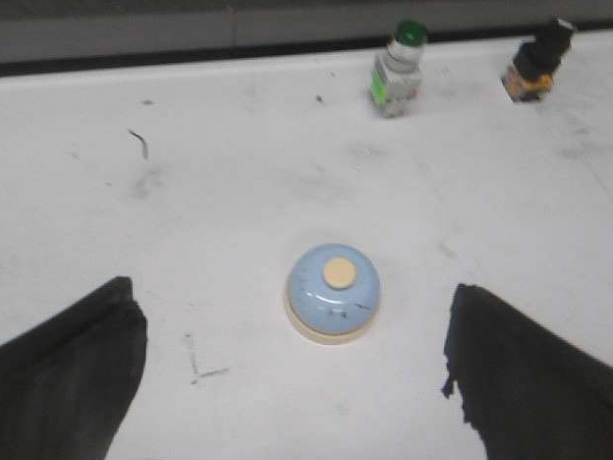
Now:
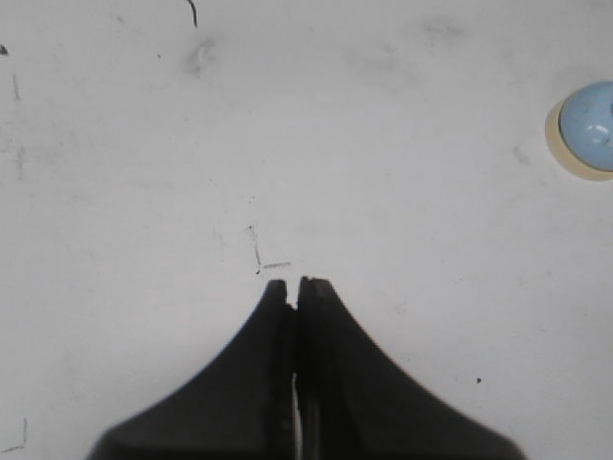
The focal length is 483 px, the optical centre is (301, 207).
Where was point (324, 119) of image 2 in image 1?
[261, 230]
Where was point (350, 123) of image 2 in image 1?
[285, 233]
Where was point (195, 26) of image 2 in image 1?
[146, 159]
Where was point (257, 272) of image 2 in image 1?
[194, 382]
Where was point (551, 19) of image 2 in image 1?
[459, 139]
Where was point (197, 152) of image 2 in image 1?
[139, 267]
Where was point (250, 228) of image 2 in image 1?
[188, 336]
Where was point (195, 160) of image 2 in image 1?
[136, 274]
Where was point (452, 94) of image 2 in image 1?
[377, 204]
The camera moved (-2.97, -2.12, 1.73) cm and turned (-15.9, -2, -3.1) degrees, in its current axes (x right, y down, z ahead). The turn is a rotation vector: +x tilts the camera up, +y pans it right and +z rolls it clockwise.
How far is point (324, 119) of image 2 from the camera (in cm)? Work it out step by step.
Same point in image 1: (261, 230)
Lens distortion: small
Corrected for the turn = (261, 230) rotated by (15.9, 2, 3.1) degrees = (280, 92)
Disparity in x = 280 - 324 = -44 px
Pixels from centre = 280 - 301 = -21 px
Depth = (focal length × move right - pixels from centre × move ahead) / disparity = (483 × (-2.97) - (-21) × 1.73) / (-44) = (-1434.51 - (-36.33)) / (-44) = -1398.18 / (-44) = 31.8 cm
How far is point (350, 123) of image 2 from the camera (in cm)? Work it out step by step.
Same point in image 1: (285, 233)
Lens distortion: small
Corrected for the turn = (285, 233) rotated by (15.9, 2, 3.1) degrees = (304, 97)
Disparity in x = 304 - 350 = -46 px
Pixels from centre = 304 - 301 = 3 px
Depth = (focal length × move right - pixels from centre × move ahead) / disparity = (483 × (-2.97) - 3 × 1.73) / (-46) = (-1434.51 - 5.19) / (-46) = -1439.7 / (-46) = 31.3 cm
